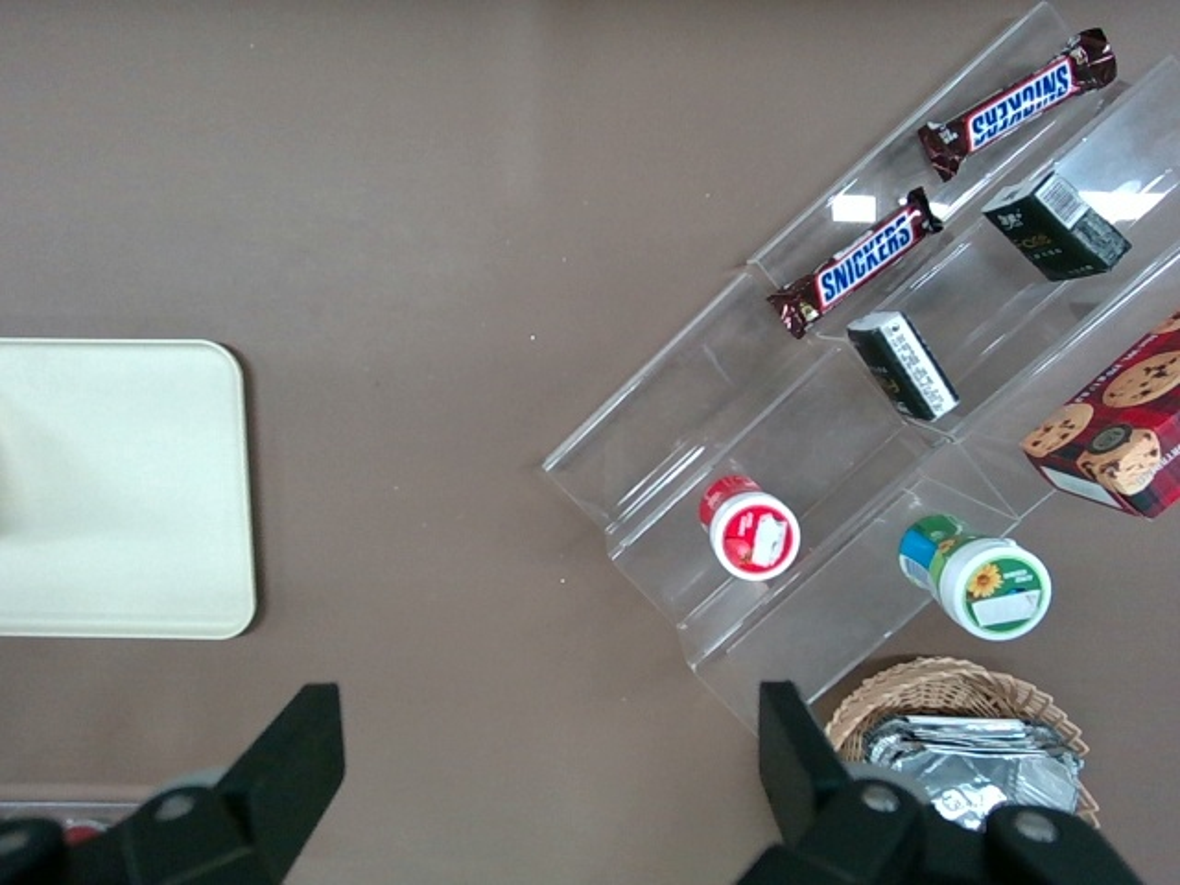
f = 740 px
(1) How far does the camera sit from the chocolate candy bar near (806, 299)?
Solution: approximately 50.9 cm
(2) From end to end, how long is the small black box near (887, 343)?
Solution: approximately 7.5 cm
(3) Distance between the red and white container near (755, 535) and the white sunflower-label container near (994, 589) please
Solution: approximately 12.1 cm
